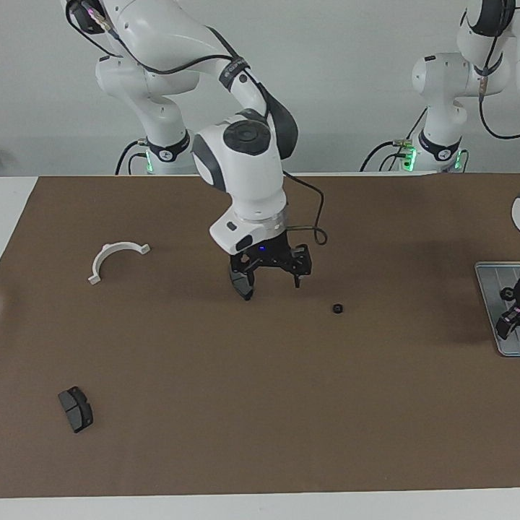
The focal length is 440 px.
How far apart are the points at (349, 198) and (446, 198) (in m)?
0.261
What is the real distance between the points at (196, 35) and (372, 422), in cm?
75.1
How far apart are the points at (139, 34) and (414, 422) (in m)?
0.826
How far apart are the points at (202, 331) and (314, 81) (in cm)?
115.7
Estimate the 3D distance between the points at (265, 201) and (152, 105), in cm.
68.8
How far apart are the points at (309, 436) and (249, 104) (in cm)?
61.1
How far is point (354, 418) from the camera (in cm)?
85.7
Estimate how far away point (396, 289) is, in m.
1.031
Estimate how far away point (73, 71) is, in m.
1.620
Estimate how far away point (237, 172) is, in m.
0.631
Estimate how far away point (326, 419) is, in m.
0.855
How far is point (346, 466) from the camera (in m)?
0.805
